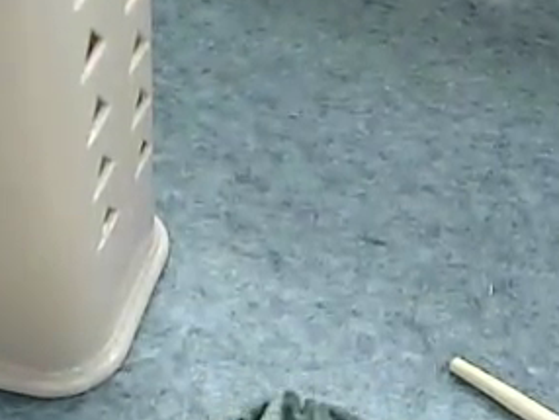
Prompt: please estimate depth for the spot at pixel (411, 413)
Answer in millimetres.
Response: 234 mm

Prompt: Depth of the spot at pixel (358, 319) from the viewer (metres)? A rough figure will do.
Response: 0.26 m

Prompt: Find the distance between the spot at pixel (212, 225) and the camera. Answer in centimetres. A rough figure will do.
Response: 28 cm

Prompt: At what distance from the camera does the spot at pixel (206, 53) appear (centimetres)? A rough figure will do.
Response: 35 cm

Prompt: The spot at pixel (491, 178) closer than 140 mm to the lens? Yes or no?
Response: no

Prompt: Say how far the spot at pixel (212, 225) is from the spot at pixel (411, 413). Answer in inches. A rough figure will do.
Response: 4 in

